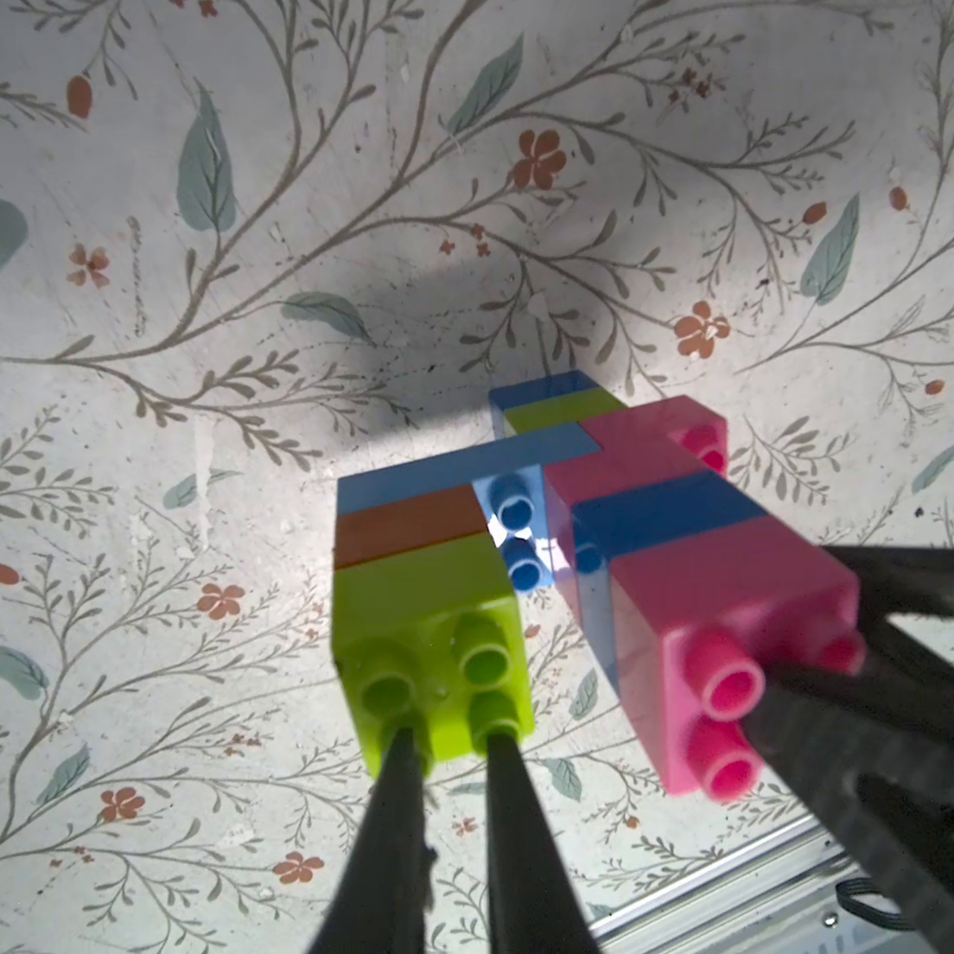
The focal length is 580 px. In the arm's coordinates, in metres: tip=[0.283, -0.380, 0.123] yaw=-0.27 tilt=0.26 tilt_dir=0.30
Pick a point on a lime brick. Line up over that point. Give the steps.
Lime brick: pixel (425, 601)
Spot straight below the gripper: (468, 747)
Error right in the picture ≈ -0.005 m
Error up in the picture ≈ 0.022 m
Picture right, in the arm's axes = (cos(yaw), sin(yaw)) = (cos(-0.27), sin(-0.27)) = (0.964, -0.267)
Picture up, in the arm's axes = (-sin(yaw), cos(yaw)) = (0.267, 0.964)
Move = error right × picture right + error up × picture up = -0.005 × (0.964, -0.267) + 0.022 × (0.267, 0.964) = (0.001, 0.023) m
Goal = tip + move = (0.283, -0.380) + (0.001, 0.023) = (0.284, -0.357) m
Length of the move = √(0.001² + 0.023²) = 0.023 m
Lined up before moving (within 0.02 m)? 0.023 ≥ 0.02, so no
